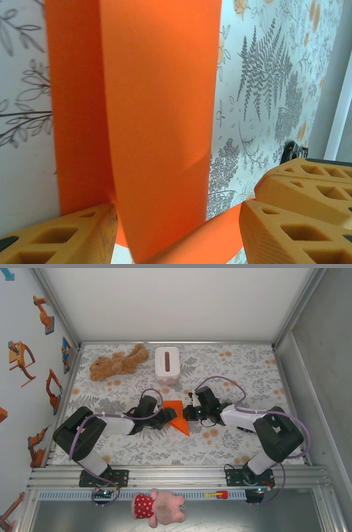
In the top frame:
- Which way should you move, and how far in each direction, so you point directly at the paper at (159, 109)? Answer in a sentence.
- Aiming the tool tip at the paper at (159, 109) without moving forward requires 0.01 m to the left and 0.04 m up.
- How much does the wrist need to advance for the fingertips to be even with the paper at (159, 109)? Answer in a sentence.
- The paper at (159, 109) lies ahead of the gripper tips, along the gripper axis, by 0.03 m.
